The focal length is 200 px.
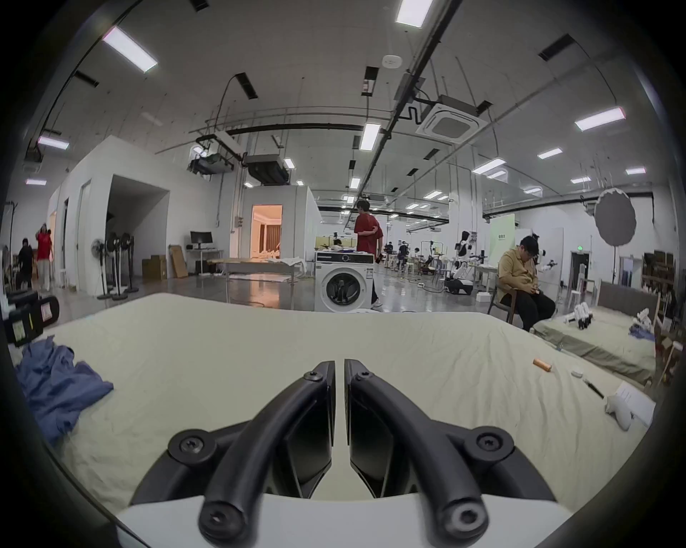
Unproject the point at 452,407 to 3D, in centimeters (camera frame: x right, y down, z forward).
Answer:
(22.8, 27.8, 32.2)

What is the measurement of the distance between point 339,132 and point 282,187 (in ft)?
9.723

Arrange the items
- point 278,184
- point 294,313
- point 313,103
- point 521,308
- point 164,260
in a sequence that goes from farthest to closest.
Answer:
point 278,184
point 313,103
point 164,260
point 521,308
point 294,313

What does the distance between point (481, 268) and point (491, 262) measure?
25.32 inches

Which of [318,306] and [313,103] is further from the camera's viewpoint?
[313,103]

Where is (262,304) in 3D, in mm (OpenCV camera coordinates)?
(-1262, 464, 2990)

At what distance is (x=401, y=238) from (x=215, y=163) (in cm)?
721.1

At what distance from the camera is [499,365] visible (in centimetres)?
44.9

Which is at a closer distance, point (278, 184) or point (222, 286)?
point (222, 286)

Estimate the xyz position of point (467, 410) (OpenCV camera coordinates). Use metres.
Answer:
(0.258, 0.282, 0.305)

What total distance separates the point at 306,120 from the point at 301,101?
2.534ft

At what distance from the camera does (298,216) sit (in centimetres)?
674.6

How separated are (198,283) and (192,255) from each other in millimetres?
1679

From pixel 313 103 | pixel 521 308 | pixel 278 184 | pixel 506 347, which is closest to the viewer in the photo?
pixel 506 347

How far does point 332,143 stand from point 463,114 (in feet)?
19.516

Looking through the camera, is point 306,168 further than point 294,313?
Yes

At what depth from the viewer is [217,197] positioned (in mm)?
5652

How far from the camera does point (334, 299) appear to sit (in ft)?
7.137

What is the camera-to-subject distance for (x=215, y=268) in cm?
538.6

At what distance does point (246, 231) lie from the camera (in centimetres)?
657.5

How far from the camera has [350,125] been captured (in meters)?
3.833

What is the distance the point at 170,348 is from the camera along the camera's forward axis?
43.4 cm

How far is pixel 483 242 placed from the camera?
6272 mm
